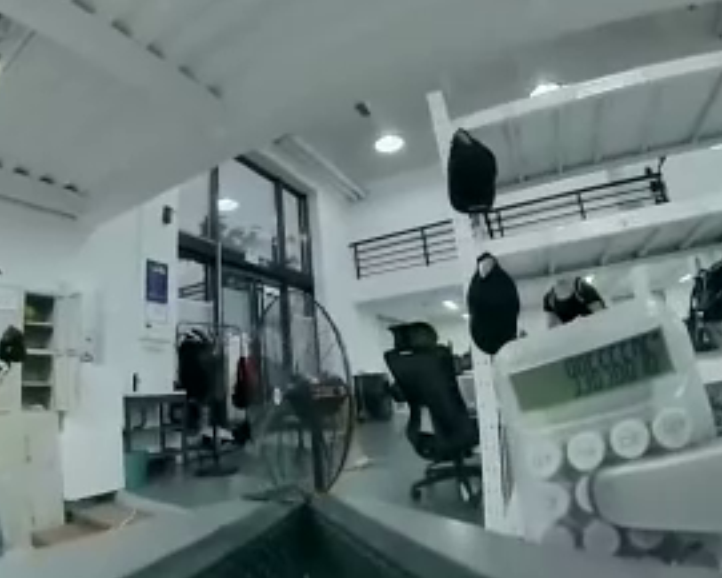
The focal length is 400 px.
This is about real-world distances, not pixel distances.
The Euclidean distance from the spot at [358, 278] to the spot at [27, 214] measures 20.1 feet.
In the comparison between the spot at [75, 344] and the spot at [358, 278], the closer to the camera is the spot at [75, 344].
From the viewpoint of this photo, the spot at [27, 214] is 8.7 feet away.
The estimated depth of the spot at [158, 281] from the camera is 12.5 feet.
The spot at [523, 209] and the spot at [86, 137] sit about 21.8 feet from each other.
